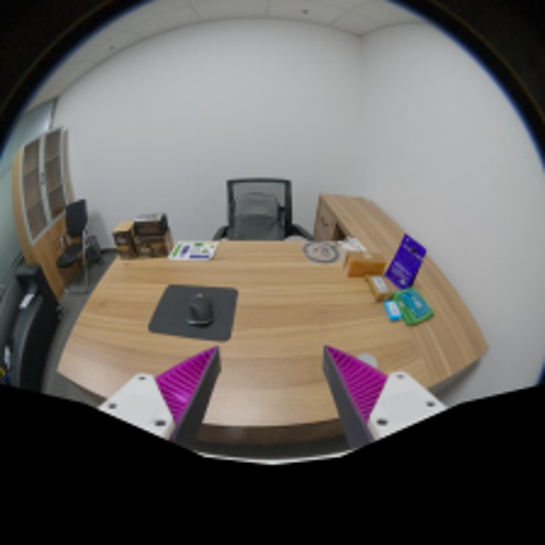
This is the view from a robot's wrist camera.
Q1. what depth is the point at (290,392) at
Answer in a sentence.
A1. In camera coordinates, the point at (290,392) has a depth of 43.1 centimetres.

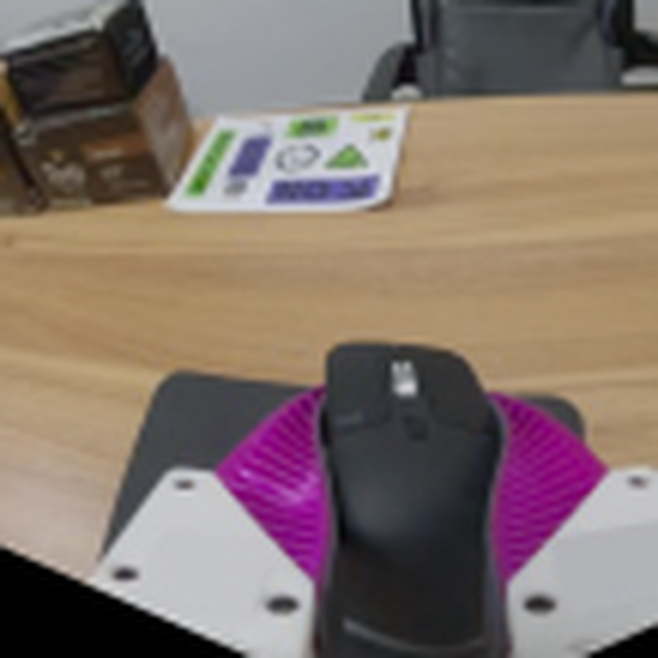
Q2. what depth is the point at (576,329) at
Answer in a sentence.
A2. In camera coordinates, the point at (576,329) has a depth of 30.0 centimetres.

